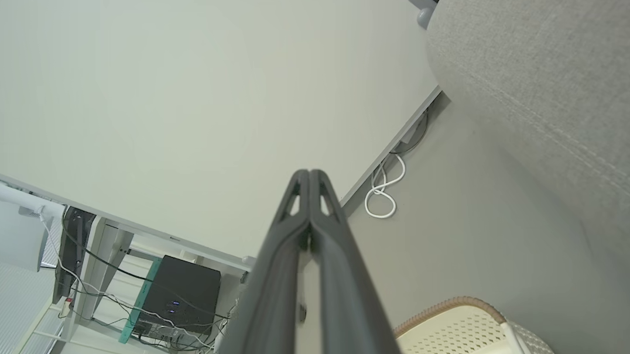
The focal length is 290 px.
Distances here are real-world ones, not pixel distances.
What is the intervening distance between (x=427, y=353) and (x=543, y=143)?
427 millimetres

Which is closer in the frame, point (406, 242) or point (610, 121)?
point (610, 121)

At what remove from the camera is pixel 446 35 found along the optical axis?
329 millimetres

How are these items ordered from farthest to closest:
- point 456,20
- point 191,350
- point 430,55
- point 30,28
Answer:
point 191,350
point 30,28
point 430,55
point 456,20

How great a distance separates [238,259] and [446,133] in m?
0.827

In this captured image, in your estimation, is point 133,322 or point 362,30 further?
point 133,322

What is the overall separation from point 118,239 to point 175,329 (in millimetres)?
866

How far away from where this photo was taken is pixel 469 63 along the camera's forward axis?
283mm

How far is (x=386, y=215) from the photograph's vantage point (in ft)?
2.753

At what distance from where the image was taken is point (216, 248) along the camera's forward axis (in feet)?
3.401

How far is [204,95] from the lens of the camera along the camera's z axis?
0.704 meters

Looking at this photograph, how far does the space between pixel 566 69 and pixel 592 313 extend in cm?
39.3

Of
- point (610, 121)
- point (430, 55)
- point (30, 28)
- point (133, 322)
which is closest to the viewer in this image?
point (610, 121)

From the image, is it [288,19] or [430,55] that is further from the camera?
[288,19]

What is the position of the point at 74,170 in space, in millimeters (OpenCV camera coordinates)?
(-695, -18, 799)

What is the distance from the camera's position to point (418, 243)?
704mm

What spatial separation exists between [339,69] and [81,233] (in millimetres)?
1078

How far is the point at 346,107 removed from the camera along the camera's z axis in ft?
2.491

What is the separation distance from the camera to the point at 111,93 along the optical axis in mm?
680

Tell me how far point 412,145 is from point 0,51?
3.514 feet

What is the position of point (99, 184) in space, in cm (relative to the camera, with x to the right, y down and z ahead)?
(-64.2, 2.1, 83.3)

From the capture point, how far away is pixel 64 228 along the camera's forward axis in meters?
0.986

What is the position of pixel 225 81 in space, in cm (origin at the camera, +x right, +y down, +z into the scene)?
(-22.2, -23.5, 68.9)
